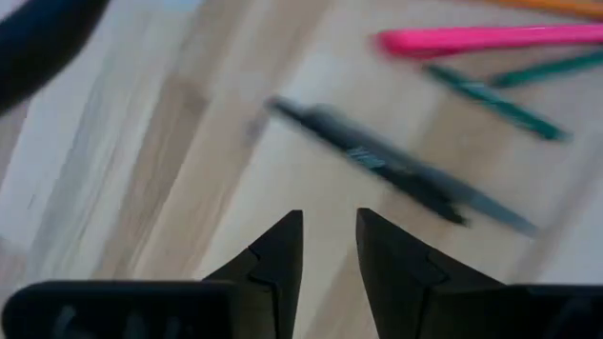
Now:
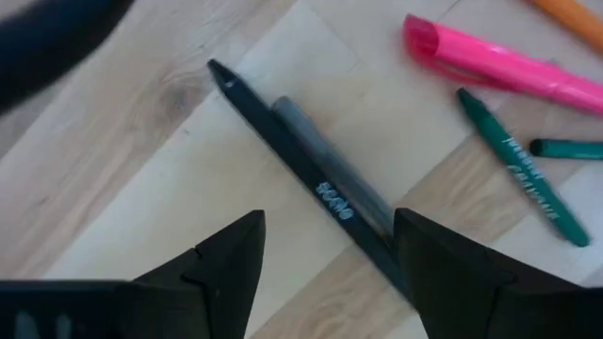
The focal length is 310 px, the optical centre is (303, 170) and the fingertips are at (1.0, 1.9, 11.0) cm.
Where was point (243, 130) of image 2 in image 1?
[296, 133]
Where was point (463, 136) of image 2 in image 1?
[440, 92]
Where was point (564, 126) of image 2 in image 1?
[513, 62]
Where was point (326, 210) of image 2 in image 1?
[364, 166]
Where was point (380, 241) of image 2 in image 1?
[411, 179]
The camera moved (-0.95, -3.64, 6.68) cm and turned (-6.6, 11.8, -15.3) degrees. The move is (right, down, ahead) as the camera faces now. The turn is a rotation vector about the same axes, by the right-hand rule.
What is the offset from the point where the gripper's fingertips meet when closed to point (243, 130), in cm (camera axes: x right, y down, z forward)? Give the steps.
Match in image 1: (296, 133)
Lens distortion: small
Corrected for the turn = (296, 133) rotated by (6.6, -11.8, 15.3) degrees = (246, 86)
Parallax in y = 86 - 130 = -44 px
Pixels from centre = 86 - 170 = -84 px
Depth = (focal length * move down - pixels from centre * move ahead) / parallax = (310 * (-3.64) - (-84) * 6.68) / (-44) = (-1128.4 - (-561.12)) / (-44) = -567.28 / (-44) = 12.9 cm
Right of the camera = (x - centre x) * depth / focal length = (243 - 303) * 12.9 / 310 = -2.5 cm
Down from the camera = (y - centre y) * depth / focal length = (130 - 170) * 12.9 / 310 = -1.7 cm
From the fingertips = (right, down, depth) - fingertips = (-2.5, -1.7, 12.9) - (1.0, 1.9, 11.0) = (-3.5, -3.6, 1.9) cm
Between the fingers? no
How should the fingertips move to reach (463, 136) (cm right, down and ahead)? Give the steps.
Match in image 1: (440, 92)
Lens distortion: small
Corrected for the turn = (440, 92) rotated by (6.6, -11.8, 15.3) degrees = (392, 90)
Parallax in x = 392 - 463 = -71 px
Pixels from centre = 392 - 303 = 89 px
Depth = (focal length * move right - pixels from centre * move ahead) / parallax = (310 * (-0.95) - 89 * 6.68) / (-71) = (-294.5 - 594.52) / (-71) = -889.02 / (-71) = 12.5 cm
Right of the camera = (x - centre x) * depth / focal length = (463 - 303) * 12.5 / 310 = 6.5 cm
Down from the camera = (y - centre y) * depth / focal length = (136 - 170) * 12.5 / 310 = -1.4 cm
From the fingertips = (right, down, depth) - fingertips = (6.5, -1.4, 12.5) - (1.0, 1.9, 11.0) = (5.5, -3.3, 1.5) cm
Between the fingers? no
